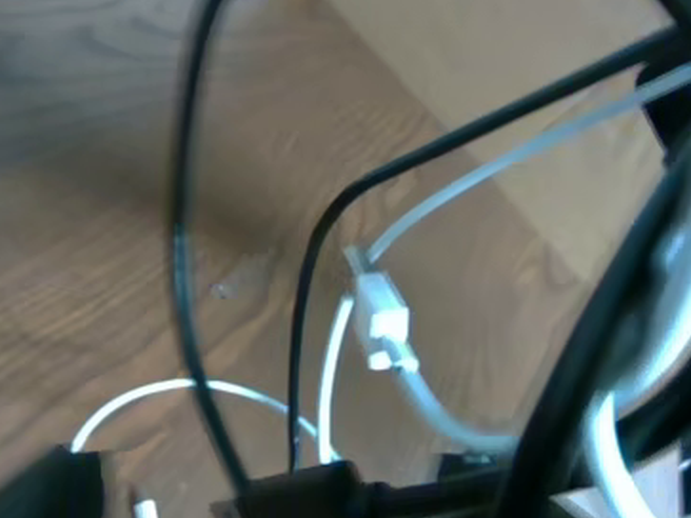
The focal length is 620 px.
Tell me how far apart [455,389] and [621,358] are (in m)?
0.49

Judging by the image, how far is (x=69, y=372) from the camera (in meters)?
0.32

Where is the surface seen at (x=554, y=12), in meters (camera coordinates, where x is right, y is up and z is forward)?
(0.246, 0.294, 0.769)

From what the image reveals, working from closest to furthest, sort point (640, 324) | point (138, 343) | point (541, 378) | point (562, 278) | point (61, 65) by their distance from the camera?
point (640, 324)
point (138, 343)
point (61, 65)
point (541, 378)
point (562, 278)

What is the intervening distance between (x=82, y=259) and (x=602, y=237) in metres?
0.70

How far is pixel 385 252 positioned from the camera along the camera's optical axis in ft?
1.97

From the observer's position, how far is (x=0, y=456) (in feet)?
0.90

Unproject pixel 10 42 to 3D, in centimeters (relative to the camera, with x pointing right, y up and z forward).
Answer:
(-24.3, 15.7, 42.2)

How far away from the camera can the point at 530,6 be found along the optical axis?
2.544ft

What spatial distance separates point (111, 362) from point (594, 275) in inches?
28.21

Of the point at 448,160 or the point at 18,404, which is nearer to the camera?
the point at 18,404

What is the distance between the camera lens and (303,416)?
417 millimetres

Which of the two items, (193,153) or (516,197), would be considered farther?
(516,197)

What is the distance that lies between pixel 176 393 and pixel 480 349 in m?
0.35

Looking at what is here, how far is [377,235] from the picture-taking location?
0.61 metres

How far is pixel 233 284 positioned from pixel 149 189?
0.09 m

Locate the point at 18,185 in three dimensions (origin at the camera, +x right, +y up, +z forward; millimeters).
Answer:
(-203, 46, 362)

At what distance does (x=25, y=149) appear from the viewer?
381 millimetres

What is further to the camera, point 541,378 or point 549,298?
point 549,298

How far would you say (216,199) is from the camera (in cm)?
48.0

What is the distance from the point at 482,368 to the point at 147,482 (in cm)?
36.5

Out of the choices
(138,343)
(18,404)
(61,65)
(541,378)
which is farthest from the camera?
(541,378)

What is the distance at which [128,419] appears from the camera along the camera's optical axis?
330 mm
